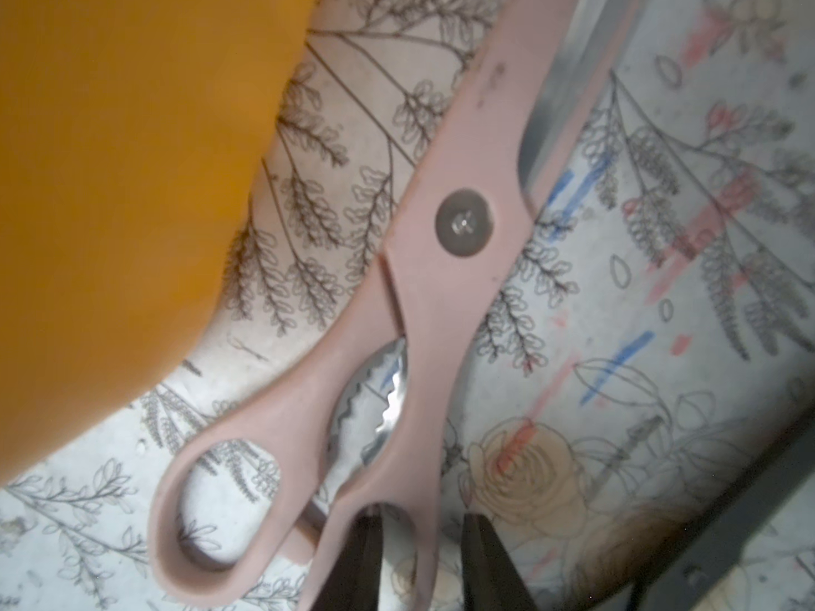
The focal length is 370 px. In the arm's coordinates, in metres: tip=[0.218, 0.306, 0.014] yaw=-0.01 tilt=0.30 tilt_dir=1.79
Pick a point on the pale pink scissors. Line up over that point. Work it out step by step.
Pale pink scissors: pixel (461, 222)
Where the gripper would land: (423, 535)
Offset right in the image ~ 0.007 m
Offset up in the image ~ 0.072 m
Image right, in the arm's axes = (cos(yaw), sin(yaw)) = (cos(-0.01), sin(-0.01)) = (1.000, -0.010)
Image up, in the arm's axes = (-sin(yaw), cos(yaw)) = (0.010, 1.000)
Move = offset right * image right + offset up * image up = 0.007 * (1.000, -0.010) + 0.072 * (0.010, 1.000) = (0.008, 0.072) m
Target = tip + move = (0.218, 0.306) + (0.008, 0.072) = (0.226, 0.378) m
Length of the move = sqrt(0.008**2 + 0.072**2) = 0.072 m
Lined up to begin with (within 0.02 m)? 0.072 >= 0.02, so no
